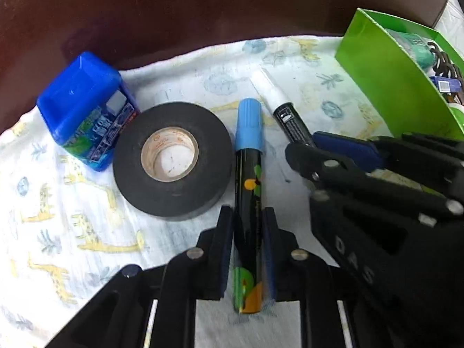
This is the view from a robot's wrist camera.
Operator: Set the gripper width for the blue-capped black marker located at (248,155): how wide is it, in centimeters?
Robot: 1.5
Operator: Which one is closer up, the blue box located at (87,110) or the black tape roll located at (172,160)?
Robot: blue box
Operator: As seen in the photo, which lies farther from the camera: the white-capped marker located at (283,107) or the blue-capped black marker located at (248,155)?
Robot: white-capped marker
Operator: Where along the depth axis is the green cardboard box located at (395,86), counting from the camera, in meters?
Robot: 0.147
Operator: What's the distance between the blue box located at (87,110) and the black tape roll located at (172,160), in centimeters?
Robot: 6.4
